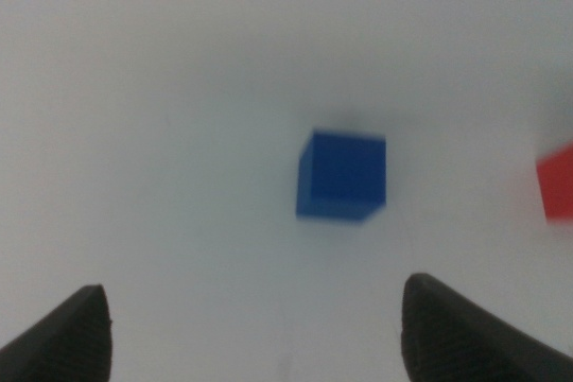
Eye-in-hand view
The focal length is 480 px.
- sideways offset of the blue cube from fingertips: right by 0.058 m
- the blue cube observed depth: 0.308 m
